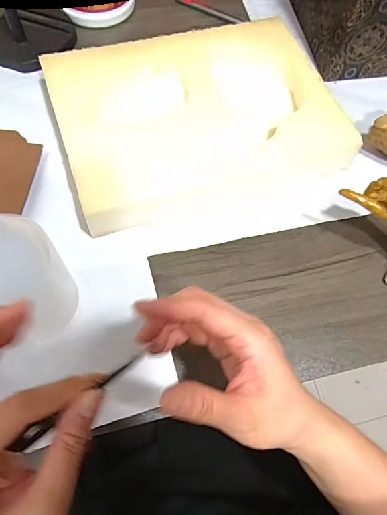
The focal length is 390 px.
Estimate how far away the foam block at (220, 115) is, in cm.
49.3
